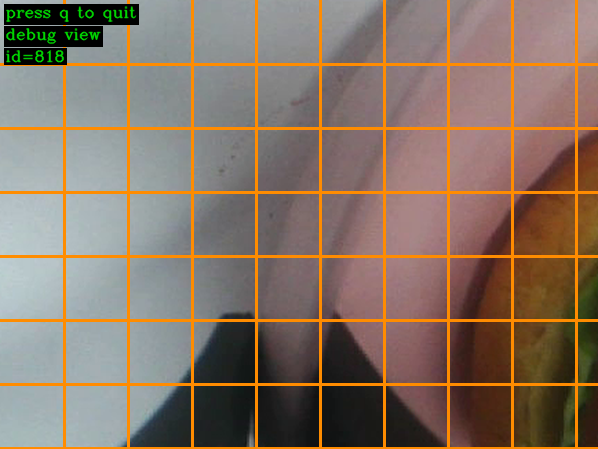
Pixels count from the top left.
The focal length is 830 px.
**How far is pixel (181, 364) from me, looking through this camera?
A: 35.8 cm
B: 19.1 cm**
B

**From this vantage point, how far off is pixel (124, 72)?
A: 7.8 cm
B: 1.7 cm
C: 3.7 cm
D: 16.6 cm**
D

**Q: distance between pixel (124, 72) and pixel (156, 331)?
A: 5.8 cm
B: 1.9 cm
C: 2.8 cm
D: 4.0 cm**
A

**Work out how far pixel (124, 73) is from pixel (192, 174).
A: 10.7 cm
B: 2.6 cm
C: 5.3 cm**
B

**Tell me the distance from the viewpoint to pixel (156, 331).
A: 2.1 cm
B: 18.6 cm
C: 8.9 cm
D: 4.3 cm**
B

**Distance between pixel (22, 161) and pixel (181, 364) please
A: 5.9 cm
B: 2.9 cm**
A

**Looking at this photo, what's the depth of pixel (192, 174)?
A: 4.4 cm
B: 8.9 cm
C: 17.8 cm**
C

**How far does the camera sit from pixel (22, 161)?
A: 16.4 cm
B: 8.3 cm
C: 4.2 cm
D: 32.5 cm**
A

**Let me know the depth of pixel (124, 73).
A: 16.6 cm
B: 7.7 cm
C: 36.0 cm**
A

